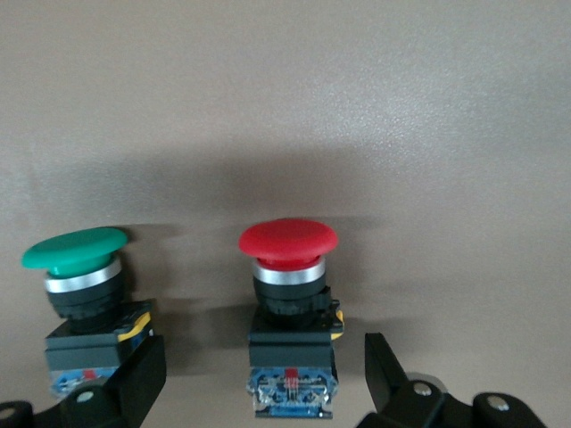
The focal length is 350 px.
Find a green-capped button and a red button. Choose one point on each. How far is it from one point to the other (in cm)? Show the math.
Green-capped button: pixel (78, 253), depth ≈ 14.1 cm
Red button: pixel (284, 244), depth ≈ 13.5 cm
Offset in the image plane ≈ 8.5 cm
Depth offset = 14.1 - 13.5 = 0.6 cm
Total distance = √(offset in the image plane² + depth offset²) = √(8.5² + 0.6²) = 8.5 cm
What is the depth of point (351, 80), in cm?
14.6
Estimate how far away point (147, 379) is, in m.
0.13
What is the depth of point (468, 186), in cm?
15.1
